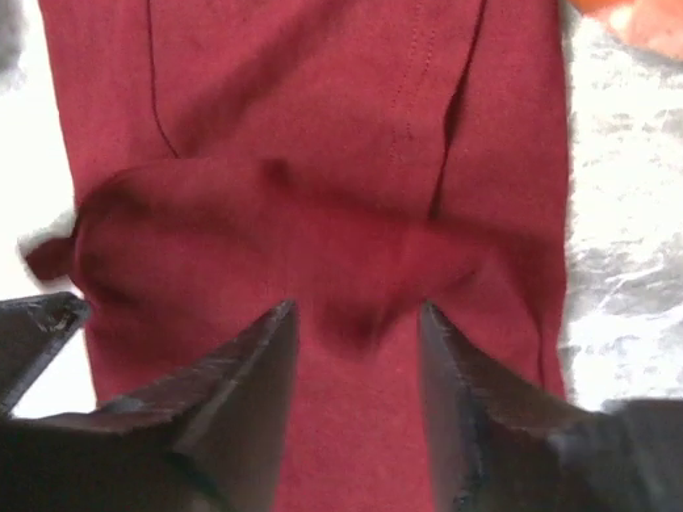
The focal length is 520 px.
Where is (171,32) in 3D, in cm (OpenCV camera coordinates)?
(-7.8, -10.3, 24.1)

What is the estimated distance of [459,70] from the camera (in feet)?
0.62

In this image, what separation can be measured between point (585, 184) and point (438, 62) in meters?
0.07

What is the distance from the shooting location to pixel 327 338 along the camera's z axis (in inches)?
9.06

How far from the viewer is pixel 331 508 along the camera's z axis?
0.24 metres

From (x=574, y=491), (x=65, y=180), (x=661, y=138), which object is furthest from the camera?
(x=65, y=180)

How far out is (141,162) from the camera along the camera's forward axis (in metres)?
0.26

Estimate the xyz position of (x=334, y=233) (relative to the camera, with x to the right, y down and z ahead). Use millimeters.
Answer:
(-3, -10, 220)

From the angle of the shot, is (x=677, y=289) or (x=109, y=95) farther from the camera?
(x=109, y=95)

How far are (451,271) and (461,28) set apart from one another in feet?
0.30

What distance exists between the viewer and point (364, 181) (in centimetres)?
21.3

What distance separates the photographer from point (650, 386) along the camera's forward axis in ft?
0.61

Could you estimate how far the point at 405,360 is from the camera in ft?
0.71

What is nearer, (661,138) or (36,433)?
(36,433)

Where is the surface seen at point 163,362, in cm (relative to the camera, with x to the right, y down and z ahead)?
(-9.1, 5.5, 27.1)

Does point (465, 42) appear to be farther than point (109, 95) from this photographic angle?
No

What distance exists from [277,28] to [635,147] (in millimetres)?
147

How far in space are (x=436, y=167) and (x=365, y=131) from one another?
0.111ft

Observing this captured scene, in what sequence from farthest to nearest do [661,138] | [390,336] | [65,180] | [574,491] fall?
1. [65,180]
2. [390,336]
3. [661,138]
4. [574,491]

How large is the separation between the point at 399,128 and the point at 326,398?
4.82 inches

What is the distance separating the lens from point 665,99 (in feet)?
0.55

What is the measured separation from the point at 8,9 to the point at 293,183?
213mm

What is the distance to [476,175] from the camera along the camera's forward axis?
0.19 m
